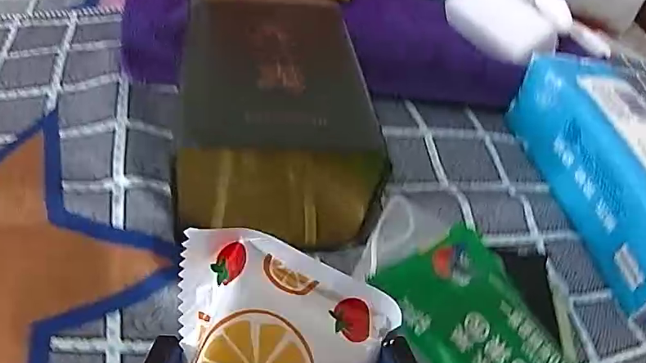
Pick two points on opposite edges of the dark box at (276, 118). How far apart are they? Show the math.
Physical size ≈ 7.4 cm
Edge pixels: (181, 112), (379, 126)
Apparent size = √((379 - 181)² + (126 - 112)²) = 198 px
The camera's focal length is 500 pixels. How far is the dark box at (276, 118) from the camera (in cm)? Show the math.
Depth = focal length × physical size / apparent size = 500 × 7.4 / 198 = 18.7 cm
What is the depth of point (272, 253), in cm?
11.3
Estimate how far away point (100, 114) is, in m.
0.25
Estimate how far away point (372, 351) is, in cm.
11.0
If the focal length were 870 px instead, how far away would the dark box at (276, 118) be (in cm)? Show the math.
Depth = focal length × physical size / apparent size = 870 × 7.4 / 198 = 32.5 cm
